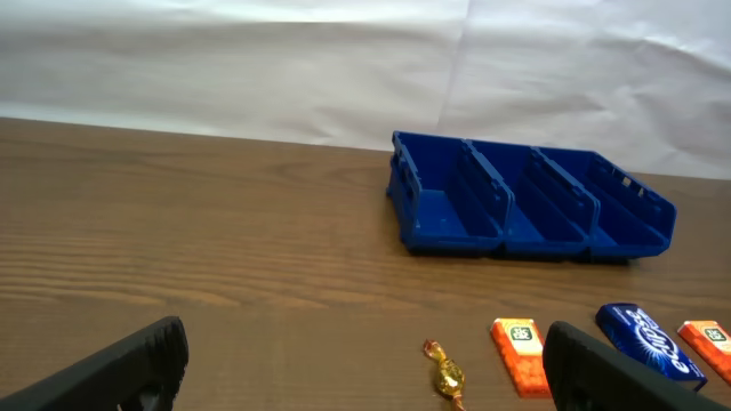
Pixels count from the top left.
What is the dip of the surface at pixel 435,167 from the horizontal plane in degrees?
86°.
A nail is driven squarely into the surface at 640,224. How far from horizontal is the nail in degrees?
7°.
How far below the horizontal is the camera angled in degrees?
32°.
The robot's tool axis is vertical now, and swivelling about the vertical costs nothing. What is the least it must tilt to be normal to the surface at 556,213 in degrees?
86°.
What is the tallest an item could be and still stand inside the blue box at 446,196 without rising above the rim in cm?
8 centimeters.
